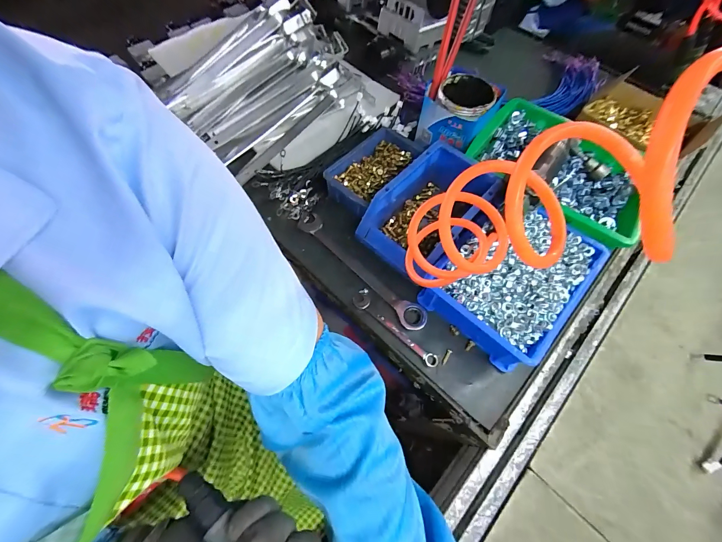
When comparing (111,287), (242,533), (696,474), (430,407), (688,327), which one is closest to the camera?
(111,287)

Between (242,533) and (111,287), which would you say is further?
(242,533)

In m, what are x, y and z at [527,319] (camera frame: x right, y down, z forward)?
(0.184, 0.053, 0.342)

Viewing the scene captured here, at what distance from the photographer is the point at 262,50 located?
0.572 metres

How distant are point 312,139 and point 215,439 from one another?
0.497 m

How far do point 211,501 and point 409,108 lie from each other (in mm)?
621

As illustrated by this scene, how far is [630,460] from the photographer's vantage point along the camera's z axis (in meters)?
0.347

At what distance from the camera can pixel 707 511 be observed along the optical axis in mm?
330

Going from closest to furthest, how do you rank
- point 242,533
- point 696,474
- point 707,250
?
point 242,533 < point 696,474 < point 707,250

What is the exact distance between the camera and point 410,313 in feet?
1.321

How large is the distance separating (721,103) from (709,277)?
0.457 meters

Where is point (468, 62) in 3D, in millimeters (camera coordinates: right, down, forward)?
(238, -460, 683)

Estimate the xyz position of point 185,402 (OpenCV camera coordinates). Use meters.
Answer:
(-0.135, 0.101, 0.239)

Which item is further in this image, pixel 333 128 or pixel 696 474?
pixel 333 128

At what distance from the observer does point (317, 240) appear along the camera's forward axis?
449 mm

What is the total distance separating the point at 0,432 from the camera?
15.1cm

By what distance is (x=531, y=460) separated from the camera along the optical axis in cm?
34.6

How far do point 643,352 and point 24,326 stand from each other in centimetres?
58.8

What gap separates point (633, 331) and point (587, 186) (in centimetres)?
21.5

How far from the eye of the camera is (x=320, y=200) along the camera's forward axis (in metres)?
0.473

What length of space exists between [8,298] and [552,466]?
18.45 inches

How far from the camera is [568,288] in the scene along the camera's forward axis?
357 mm

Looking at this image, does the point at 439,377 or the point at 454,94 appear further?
the point at 454,94
